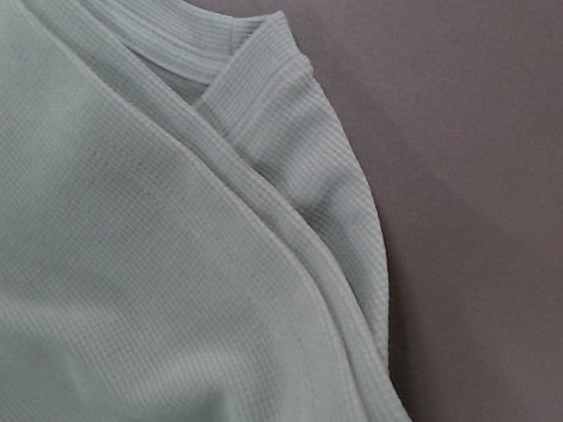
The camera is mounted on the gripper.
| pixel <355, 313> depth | 182 mm. |
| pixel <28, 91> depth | 220 mm. |
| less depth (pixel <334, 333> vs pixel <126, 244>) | Pixel <334, 333>. |
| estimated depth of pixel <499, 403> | 184 mm. |
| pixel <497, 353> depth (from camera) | 185 mm. |
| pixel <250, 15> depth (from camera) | 206 mm. |
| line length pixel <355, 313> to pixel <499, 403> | 59 mm. |
